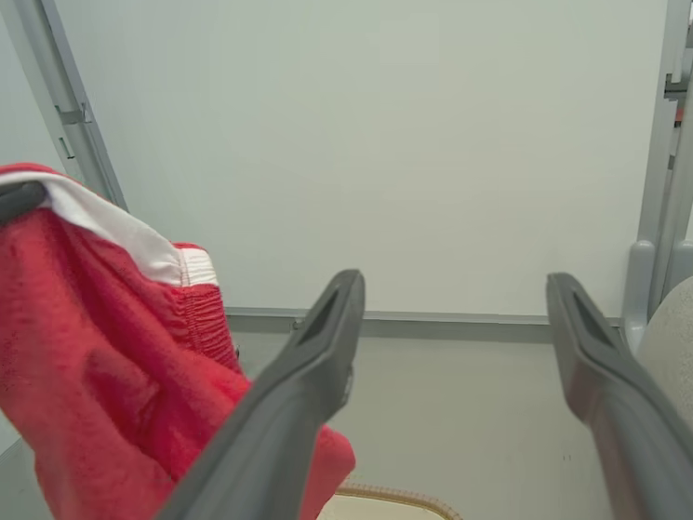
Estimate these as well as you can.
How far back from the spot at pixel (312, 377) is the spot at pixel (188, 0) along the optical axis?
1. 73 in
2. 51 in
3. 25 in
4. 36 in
3
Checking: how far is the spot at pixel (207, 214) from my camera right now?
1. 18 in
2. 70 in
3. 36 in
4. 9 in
3
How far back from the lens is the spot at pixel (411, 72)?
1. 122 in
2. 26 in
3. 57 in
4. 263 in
2
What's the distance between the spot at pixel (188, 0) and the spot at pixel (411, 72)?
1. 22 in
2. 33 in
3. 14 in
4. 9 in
3
